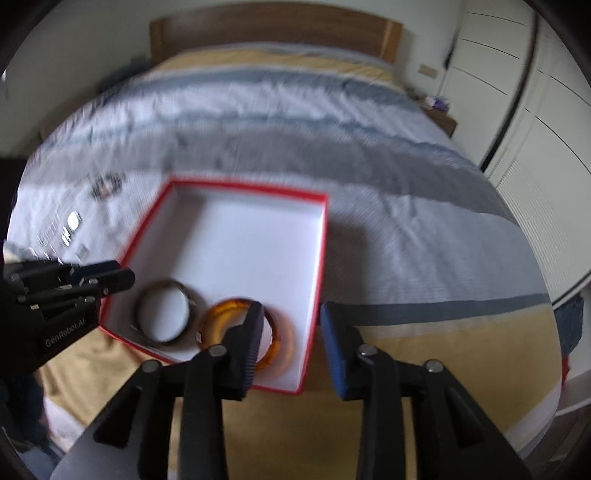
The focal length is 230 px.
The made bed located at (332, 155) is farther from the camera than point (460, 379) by 20.4 centimeters.
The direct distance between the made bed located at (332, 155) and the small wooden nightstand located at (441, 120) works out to 146.7 centimeters.
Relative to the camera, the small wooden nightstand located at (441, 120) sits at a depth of 116.2 centimeters.
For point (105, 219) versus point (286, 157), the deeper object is point (286, 157).
